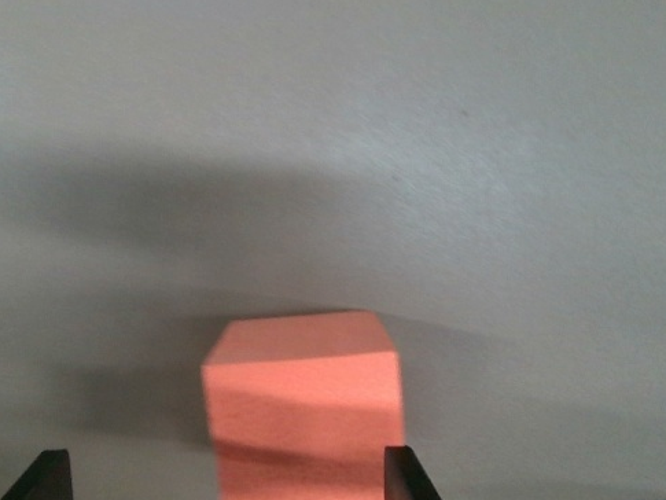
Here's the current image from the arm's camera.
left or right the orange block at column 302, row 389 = Right.
